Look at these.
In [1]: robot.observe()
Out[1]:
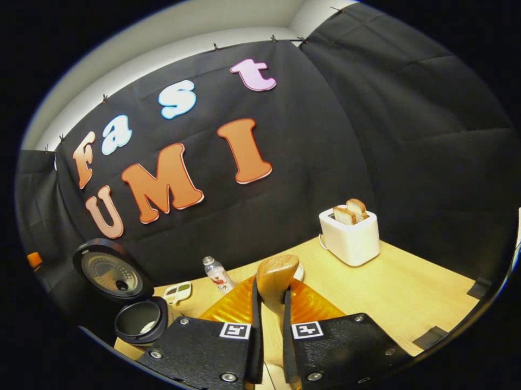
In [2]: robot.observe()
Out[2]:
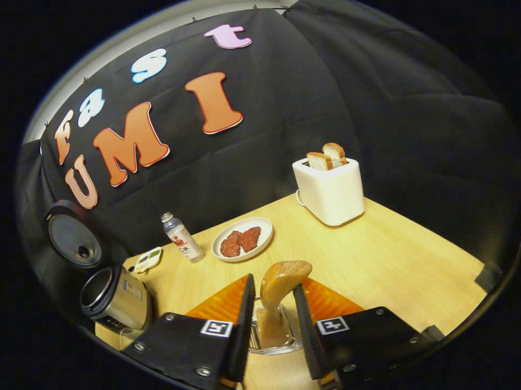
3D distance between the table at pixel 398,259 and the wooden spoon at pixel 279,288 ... 276 mm
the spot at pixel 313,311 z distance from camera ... 75 mm
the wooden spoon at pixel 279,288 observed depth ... 109 mm
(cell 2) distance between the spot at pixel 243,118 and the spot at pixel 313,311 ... 693 mm
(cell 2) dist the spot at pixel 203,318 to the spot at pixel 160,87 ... 831 mm
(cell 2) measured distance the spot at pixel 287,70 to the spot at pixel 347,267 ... 820 mm
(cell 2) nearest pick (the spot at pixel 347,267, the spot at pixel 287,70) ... the spot at pixel 347,267
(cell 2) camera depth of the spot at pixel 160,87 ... 498 mm
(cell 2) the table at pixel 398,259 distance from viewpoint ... 226 mm
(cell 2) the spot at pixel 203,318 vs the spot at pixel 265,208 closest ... the spot at pixel 203,318
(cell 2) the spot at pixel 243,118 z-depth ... 619 mm
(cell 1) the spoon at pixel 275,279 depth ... 106 mm
